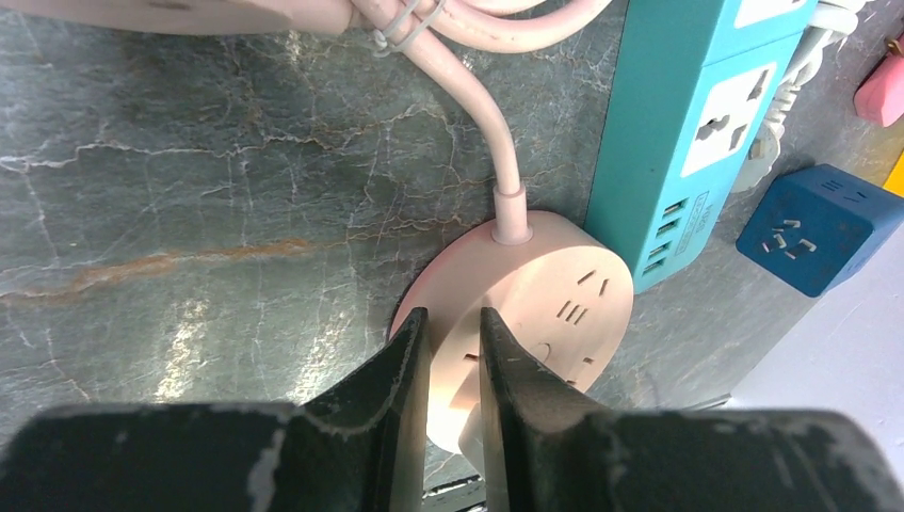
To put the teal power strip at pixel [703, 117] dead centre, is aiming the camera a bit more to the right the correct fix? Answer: Yes
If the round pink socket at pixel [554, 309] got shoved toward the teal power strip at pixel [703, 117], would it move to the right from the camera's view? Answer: Yes
